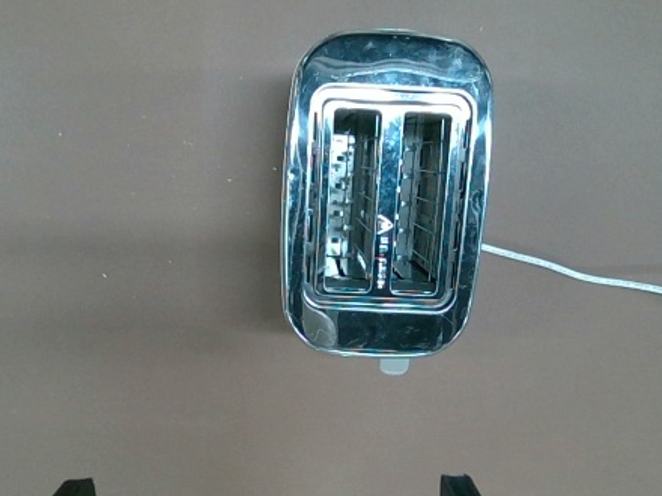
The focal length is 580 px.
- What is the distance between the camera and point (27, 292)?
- About 0.62 m
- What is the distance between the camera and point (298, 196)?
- About 0.44 m
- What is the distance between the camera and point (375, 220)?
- About 0.44 m
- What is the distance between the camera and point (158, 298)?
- About 0.62 m
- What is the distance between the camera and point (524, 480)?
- About 0.67 m
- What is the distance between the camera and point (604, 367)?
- About 0.66 m
